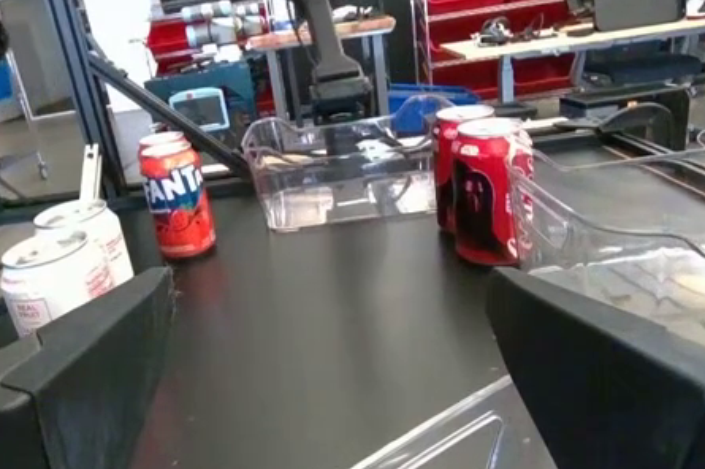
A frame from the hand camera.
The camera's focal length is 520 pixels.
If a robot mixed up left and right and fetched what it thought was the right one of the red Coca-Cola can at (452,116) and the soda can at (76,216) in this image, which would it bring, the soda can at (76,216) or the red Coca-Cola can at (452,116)?
The soda can
If the camera were rotated 180 degrees about its viewing axis, would the red Coca-Cola can at (452,116) appear to the left of the gripper?
Yes
